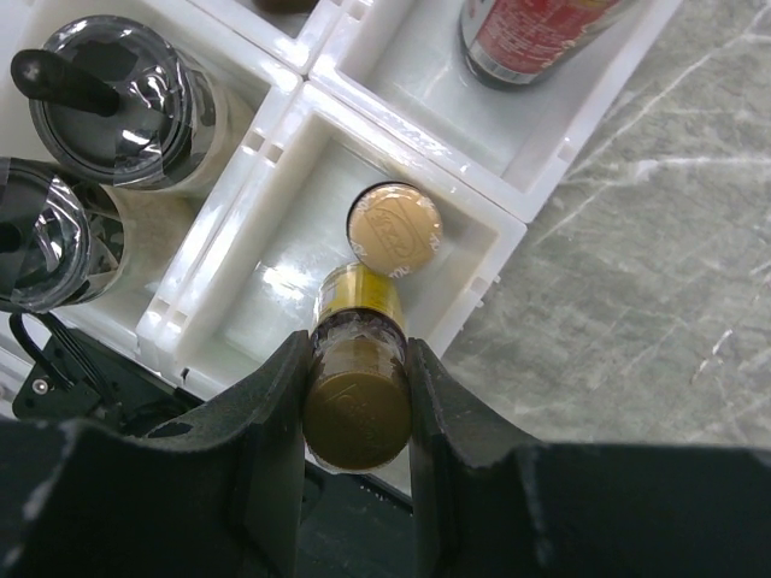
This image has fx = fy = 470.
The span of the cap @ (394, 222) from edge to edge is 1.1 inches.
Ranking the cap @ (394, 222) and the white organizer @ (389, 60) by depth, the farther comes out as the white organizer.
